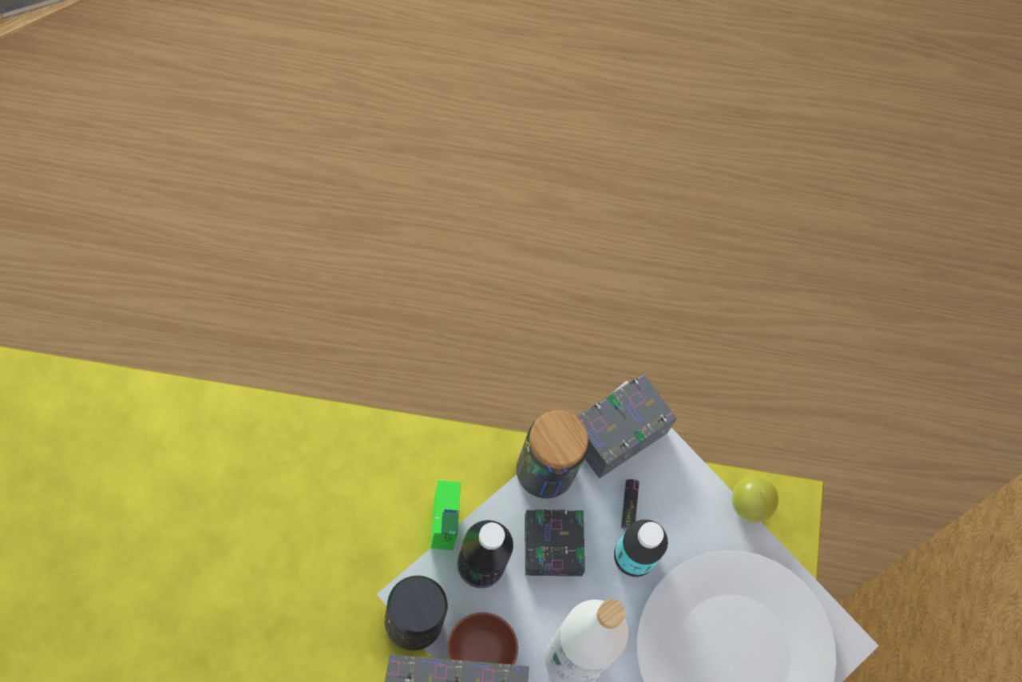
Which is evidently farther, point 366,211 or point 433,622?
point 366,211

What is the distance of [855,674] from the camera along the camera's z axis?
2.653 metres

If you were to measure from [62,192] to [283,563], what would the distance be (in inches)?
56.10

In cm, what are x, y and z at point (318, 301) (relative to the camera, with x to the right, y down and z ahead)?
(-38.3, -7.8, 318.9)

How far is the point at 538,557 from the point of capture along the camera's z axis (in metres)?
2.071

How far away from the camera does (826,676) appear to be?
2.066 metres

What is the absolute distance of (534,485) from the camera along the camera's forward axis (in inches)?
82.14

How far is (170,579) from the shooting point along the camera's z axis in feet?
6.698

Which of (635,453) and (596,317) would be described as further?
(596,317)

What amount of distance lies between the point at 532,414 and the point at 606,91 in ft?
2.457

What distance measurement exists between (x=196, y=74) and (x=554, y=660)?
5.907ft

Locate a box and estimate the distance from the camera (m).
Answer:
(554,542), 2.080 m

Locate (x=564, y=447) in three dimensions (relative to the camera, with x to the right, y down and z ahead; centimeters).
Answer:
(6.7, 13.3, 200.2)

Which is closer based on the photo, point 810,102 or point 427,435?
point 427,435

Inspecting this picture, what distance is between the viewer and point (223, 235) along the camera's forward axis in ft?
10.557

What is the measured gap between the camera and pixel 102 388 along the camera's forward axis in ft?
6.960

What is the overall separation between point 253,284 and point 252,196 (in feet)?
0.639

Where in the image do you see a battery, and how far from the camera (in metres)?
(630,503), 2.121 metres

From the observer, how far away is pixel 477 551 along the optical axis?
6.441ft
